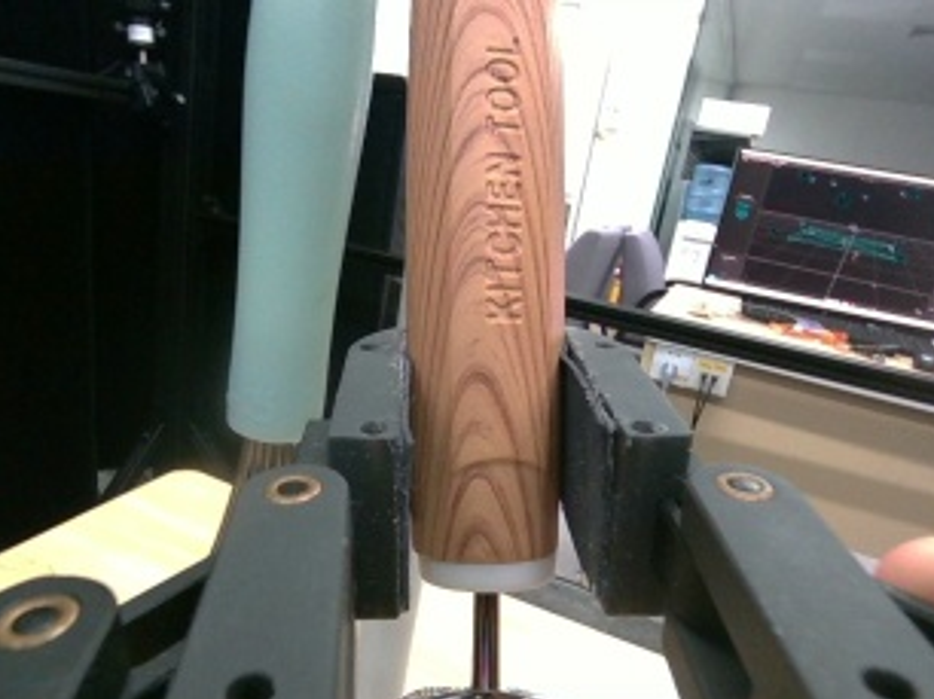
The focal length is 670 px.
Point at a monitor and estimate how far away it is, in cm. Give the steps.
Location: (847, 239)
Opposite edges: (840, 314), (870, 170)
Size in pixels = √((870 - 840)² + (314 - 170)²) = 147 px
Physical size ≈ 34.0 cm
Distance from the camera = focal length × physical size / size in pixels = 670 × 34.0 / 147 = 155.0 cm
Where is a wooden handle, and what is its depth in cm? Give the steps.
Location: (483, 206)
Opposite edges: (407, 296), (563, 296)
Size in pixels = 563 - 407 = 156 px
Physical size ≈ 2.3 cm
Distance from the camera = focal length × physical size / size in pixels = 670 × 2.3 / 156 = 9.9 cm
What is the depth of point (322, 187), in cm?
13.6
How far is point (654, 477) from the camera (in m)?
0.08
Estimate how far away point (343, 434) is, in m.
0.08
